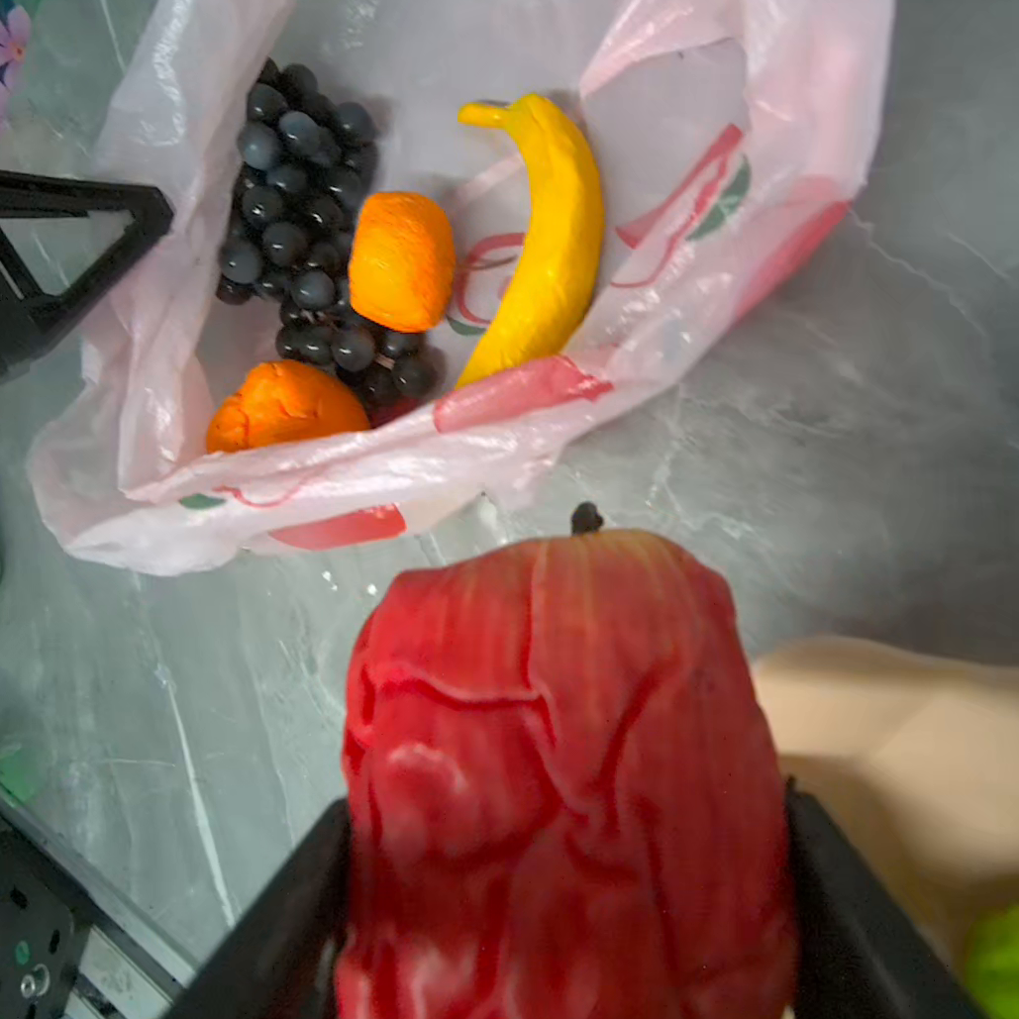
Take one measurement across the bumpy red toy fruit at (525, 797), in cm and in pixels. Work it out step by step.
Actual size ≈ 5.2 cm
Opposite edges: (348, 797), (783, 797)
Size in the image = 783 − 348 = 435 px
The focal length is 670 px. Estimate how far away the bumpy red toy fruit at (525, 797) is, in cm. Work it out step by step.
Depth = focal length × actual size ÷ size in the image = 670 × 5.2 ÷ 435 = 8.0 cm
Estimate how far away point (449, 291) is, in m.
0.29
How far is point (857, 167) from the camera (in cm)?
16.6
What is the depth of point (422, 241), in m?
0.27
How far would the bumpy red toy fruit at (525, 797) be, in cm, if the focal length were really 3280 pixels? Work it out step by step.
Depth = focal length × actual size ÷ size in the image = 3280 × 5.2 ÷ 435 = 39.2 cm
